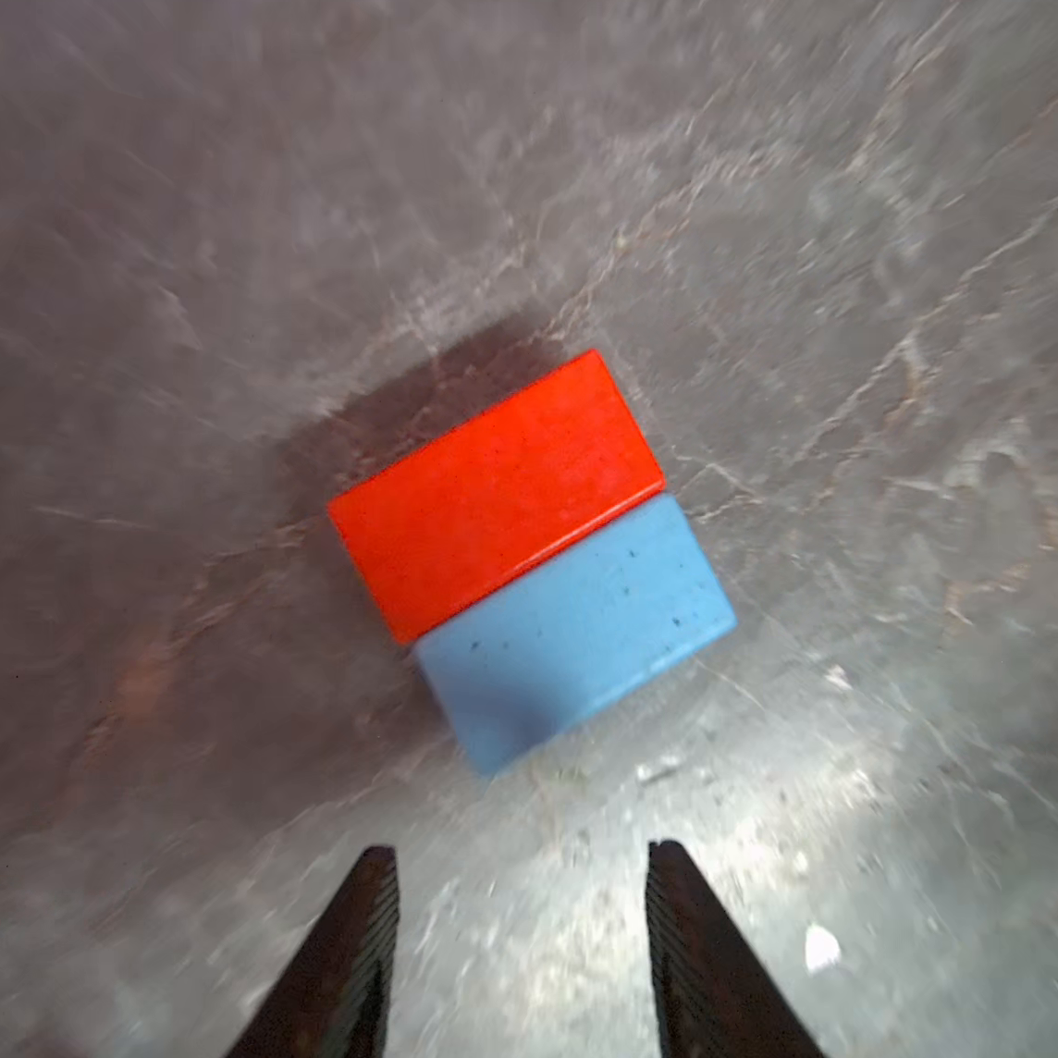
Q: Quick check: width of the blue block at column 623, row 606? In inches, please. Just the number.
A: 1.1
Q: Estimate, in the real 3D scene, the distance from the blue block at column 623, row 606 to the red block at column 537, row 471. In inches, please. Just the number.
A: 1.2
Q: How wide do my fingers need to spread to hold the red block at column 537, row 471? In inches, please. Just the number.
A: 1.1
Q: I'd like the real length of the blue block at column 623, row 606, please. In inches, please. Just the number.
A: 2.2
Q: How long is the red block at column 537, row 471 at its longest point? In inches, please. Just the number.
A: 2.3
Q: What depth would a depth sensor at the camera report for the red block at column 537, row 471? In inches, please. Just the number.
A: 4.7
